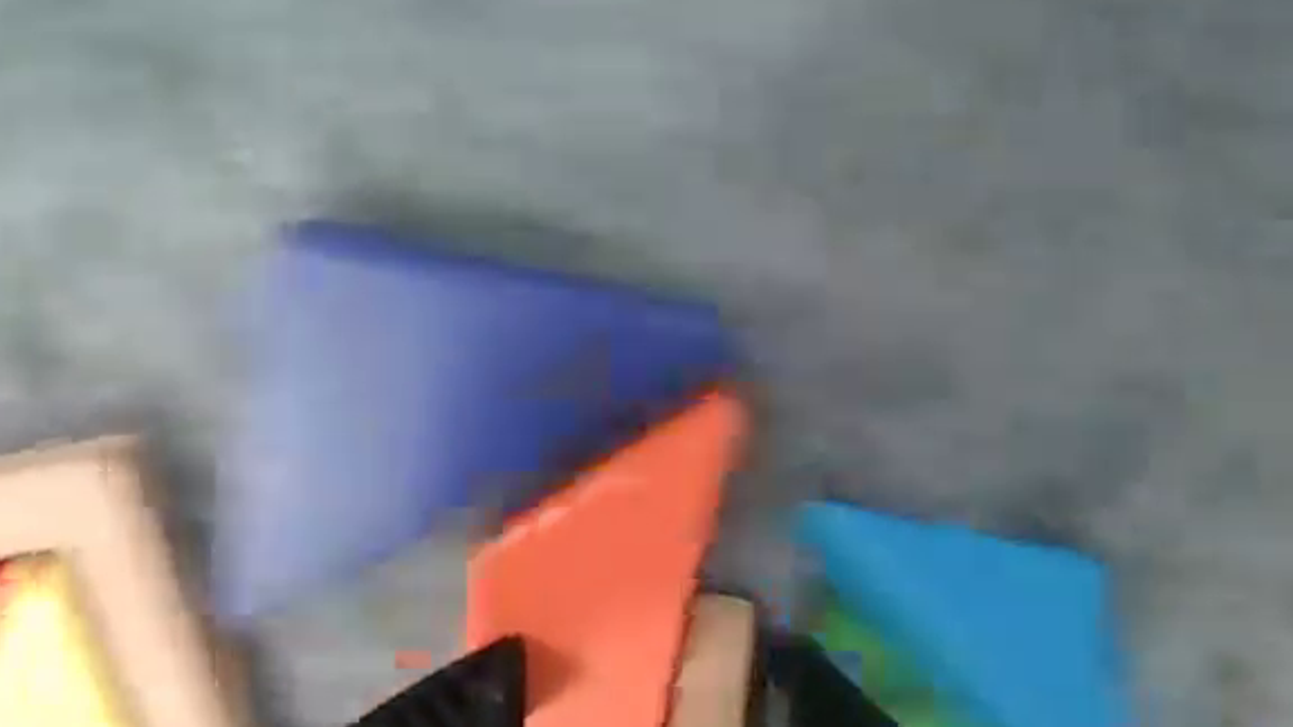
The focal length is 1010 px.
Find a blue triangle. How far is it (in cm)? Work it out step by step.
Location: (1006, 620)
Endpoints: (948, 696), (1088, 556)
Size in the image = √((1088 − 948)² + (696 − 556)²) = 198 px
Real size ≈ 2.2 cm
Distance = focal length × real size / size in the image = 1010 × 2.2 / 198 = 11.2 cm
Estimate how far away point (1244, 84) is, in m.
0.095
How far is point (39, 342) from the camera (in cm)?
10.8
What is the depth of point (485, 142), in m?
0.099
